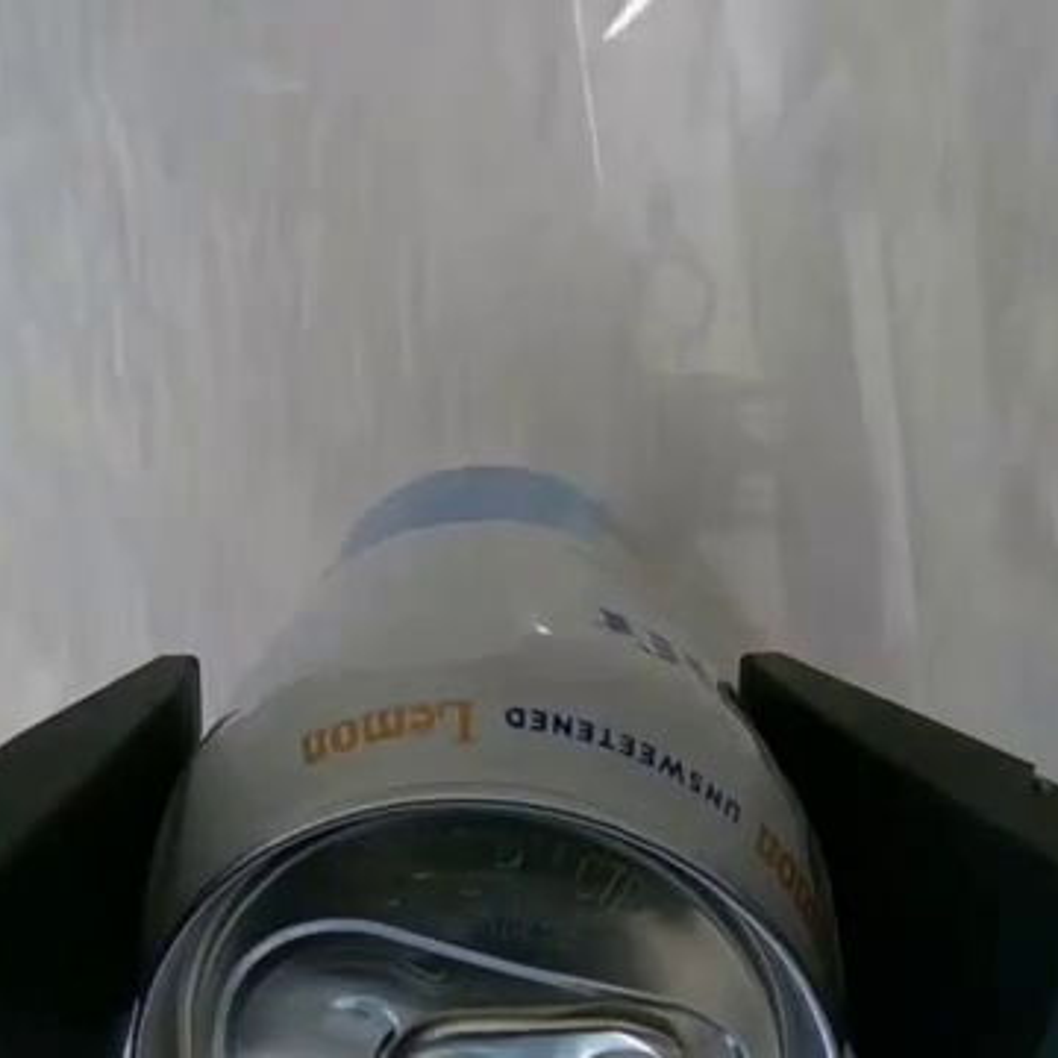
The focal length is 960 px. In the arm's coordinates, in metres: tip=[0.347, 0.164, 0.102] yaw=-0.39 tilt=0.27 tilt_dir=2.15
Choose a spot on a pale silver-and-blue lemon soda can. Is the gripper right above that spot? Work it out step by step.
Pale silver-and-blue lemon soda can: at (506, 794)
Spot straight below the gripper: (482, 704)
Error right in the picture ≈ 0.008 m
Error up in the picture ≈ 0.008 m, after correcting for the viewing angle (in raw pixels, the point is below the landing spot)
Picture right, in the arm's axes = (cos(yaw), sin(yaw)) = (cos(-0.39), sin(-0.39)) = (0.925, -0.380)
Picture up, in the arm's axes = (-sin(yaw), cos(yaw)) = (0.380, 0.925)
Move = error right × picture right + error up × picture up = 0.008 × (0.925, -0.380) + 0.008 × (0.380, 0.925) = (0.010, 0.004) m
Target = tip + move = (0.347, 0.164) + (0.010, 0.004) = (0.357, 0.168) m
Distance to move = √(0.010² + 0.004²) = 0.011 m
Lined up (within 0.02 m)? 0.011 < 0.02, so yes
